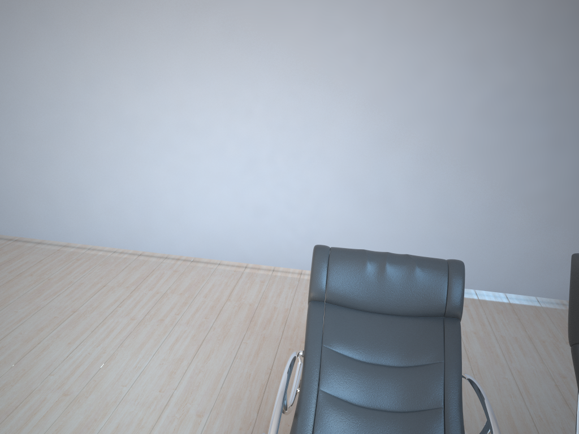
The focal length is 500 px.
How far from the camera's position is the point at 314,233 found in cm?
430

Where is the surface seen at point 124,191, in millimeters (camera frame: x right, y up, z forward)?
(-1461, 228, 4444)

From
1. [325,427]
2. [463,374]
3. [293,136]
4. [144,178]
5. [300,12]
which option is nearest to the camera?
[325,427]

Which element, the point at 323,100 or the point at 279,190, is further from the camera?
the point at 279,190

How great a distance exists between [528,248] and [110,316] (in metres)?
3.28

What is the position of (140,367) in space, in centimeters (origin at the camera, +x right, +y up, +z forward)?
(-90, -91, 304)

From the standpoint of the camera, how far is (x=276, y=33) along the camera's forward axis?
3.85 m

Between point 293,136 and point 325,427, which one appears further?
point 293,136

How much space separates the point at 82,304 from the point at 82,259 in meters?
0.86

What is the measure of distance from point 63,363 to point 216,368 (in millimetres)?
920

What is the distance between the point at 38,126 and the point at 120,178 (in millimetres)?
837

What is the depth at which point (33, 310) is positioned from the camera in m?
3.58

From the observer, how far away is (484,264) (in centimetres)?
416

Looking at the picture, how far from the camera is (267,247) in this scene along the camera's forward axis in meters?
4.41

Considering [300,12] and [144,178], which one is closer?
[300,12]

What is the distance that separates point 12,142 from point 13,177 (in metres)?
0.33

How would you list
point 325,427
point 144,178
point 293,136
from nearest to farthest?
1. point 325,427
2. point 293,136
3. point 144,178

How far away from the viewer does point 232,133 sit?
4.14 meters

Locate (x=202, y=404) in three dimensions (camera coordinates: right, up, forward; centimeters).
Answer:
(-48, -103, 275)

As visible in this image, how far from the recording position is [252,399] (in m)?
2.82

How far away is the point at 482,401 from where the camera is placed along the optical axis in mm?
1894

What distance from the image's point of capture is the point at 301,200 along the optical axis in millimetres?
4227

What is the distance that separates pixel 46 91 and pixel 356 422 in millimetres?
3749
